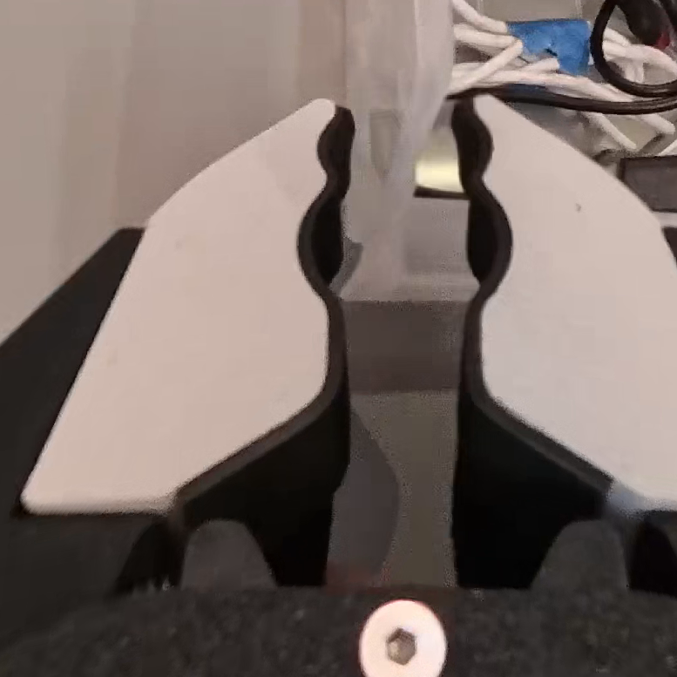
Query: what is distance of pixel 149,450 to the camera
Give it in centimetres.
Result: Approximately 7.3 centimetres
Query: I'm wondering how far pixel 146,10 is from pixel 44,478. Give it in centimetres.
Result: Approximately 14.3 centimetres
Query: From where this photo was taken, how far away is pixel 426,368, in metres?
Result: Approximately 0.181 metres
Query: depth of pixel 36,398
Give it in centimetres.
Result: Approximately 7.9 centimetres
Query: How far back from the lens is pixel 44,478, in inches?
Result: Approximately 2.9 inches
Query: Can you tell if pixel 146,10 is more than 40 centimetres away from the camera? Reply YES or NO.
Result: NO
